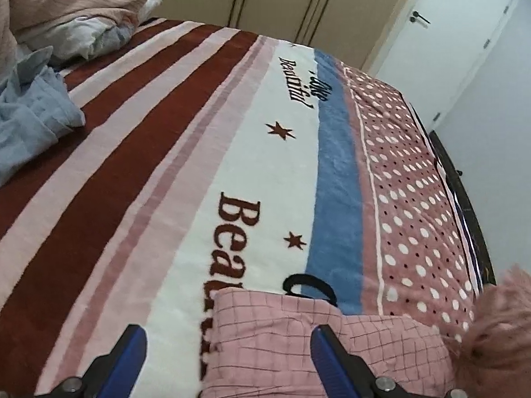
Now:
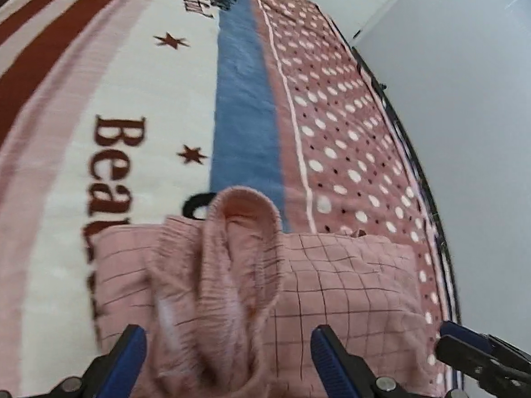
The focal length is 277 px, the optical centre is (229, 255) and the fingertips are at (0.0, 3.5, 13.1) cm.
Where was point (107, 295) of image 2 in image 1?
[222, 336]
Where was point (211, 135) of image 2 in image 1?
[310, 226]
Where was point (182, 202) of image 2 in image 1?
[283, 278]
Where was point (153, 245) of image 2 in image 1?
[264, 305]
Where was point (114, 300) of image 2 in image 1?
[227, 341]
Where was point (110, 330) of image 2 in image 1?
[217, 363]
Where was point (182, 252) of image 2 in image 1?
[281, 315]
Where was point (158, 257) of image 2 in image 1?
[266, 314]
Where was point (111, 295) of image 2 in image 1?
[225, 337]
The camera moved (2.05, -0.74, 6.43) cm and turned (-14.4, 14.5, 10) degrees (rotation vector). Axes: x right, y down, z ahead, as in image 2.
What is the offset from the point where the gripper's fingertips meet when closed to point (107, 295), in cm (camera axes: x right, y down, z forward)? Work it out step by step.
Same point in image 1: (222, 336)
Lens distortion: too large to triangulate
Estimated depth ≈ 16.8 cm
Right of the camera ≈ -8.0 cm
Down from the camera ≈ 2.6 cm
Offset = (right, down, depth) - fingertips = (-8.0, 2.6, 16.8) - (0.0, 3.5, 13.1) = (-8.0, -0.9, 3.7) cm
Would the fingertips close on that exact spot? no
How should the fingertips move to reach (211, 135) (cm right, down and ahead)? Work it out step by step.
Same point in image 1: (310, 226)
Lens distortion: too large to triangulate
Estimated depth ≈ 26.6 cm
Right of the camera ≈ -1.9 cm
Down from the camera ≈ -12.4 cm
Offset = (right, down, depth) - fingertips = (-1.9, -12.4, 26.6) - (0.0, 3.5, 13.1) = (-1.9, -15.9, 13.5) cm
Would the fingertips close on that exact spot? no
